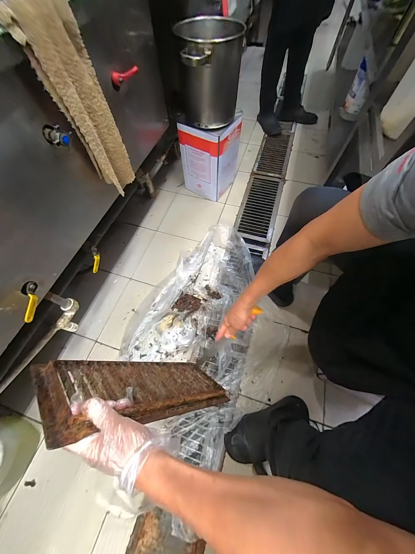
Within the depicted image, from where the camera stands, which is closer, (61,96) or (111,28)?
(61,96)

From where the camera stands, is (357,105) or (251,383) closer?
(251,383)

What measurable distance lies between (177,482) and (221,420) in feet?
1.606

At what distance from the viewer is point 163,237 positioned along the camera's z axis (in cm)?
104.8

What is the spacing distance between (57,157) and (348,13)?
7.672 feet

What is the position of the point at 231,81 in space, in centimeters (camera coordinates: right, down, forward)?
(9.7, -79.0, 78.2)

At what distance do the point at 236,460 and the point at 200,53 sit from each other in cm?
135.8

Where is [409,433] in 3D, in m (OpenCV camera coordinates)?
(0.313, 0.243, 0.299)

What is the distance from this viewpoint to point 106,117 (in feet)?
1.474

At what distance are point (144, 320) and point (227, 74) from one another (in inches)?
39.11

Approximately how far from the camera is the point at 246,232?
104.3 centimetres

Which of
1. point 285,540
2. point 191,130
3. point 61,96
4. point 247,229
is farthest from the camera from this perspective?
point 247,229

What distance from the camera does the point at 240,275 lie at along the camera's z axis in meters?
0.910

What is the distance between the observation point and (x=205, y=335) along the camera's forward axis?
0.796m

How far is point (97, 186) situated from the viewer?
21.93 inches

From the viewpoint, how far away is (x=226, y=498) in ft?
0.738

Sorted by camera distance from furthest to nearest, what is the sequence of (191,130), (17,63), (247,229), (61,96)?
1. (247,229)
2. (191,130)
3. (61,96)
4. (17,63)

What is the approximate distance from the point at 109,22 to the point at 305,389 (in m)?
1.332

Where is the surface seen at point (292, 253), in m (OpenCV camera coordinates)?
(0.169, -0.048, 0.385)

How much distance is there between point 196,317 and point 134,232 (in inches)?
23.61

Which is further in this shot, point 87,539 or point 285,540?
point 87,539

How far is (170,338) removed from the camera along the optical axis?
29.70 inches

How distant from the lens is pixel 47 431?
0.274 m
